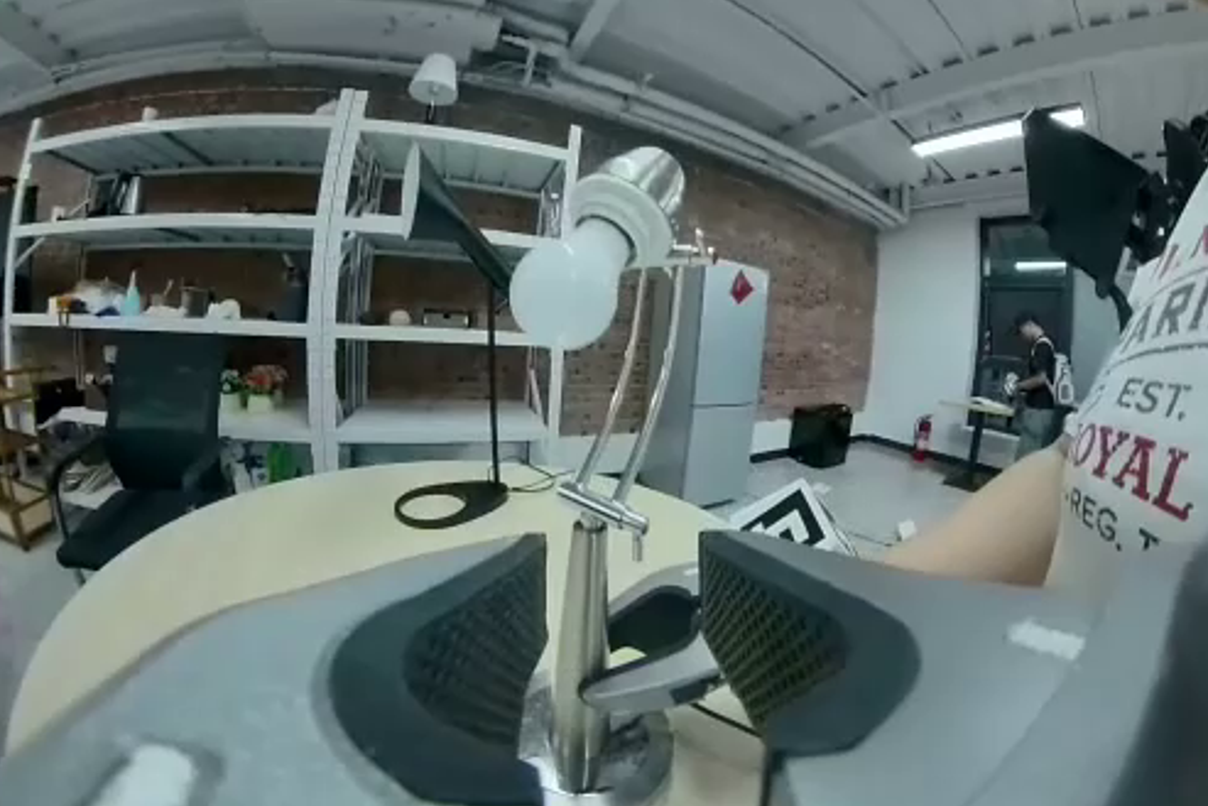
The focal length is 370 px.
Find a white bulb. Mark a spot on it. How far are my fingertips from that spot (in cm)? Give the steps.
Where the fingertips would meet: at (636, 532), depth ≈ 11.0 cm
White bulb: at (569, 280), depth ≈ 15.0 cm
Ahead = object depth − fingertip depth = 15.0 − 11.0 = 4.0 cm
Right of the fingertips ≈ -2.5 cm
Down from the fingertips ≈ -8.7 cm
Total distance = √(ahead² + right² + down²) = √(4.0² + (-2.5)² + (-8.7)²) = 9.9 cm
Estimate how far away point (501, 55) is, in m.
1.789
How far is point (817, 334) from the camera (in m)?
3.269
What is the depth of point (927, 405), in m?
3.200
